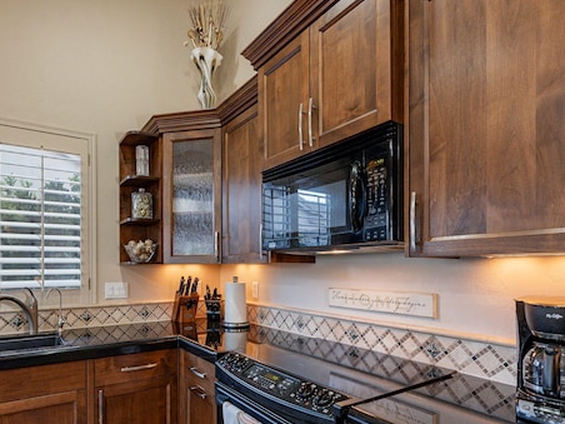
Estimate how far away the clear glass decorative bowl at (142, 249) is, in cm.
263.1
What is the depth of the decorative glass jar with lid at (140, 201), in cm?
262.9
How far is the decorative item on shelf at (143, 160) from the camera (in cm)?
264.6
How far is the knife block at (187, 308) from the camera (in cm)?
273.6
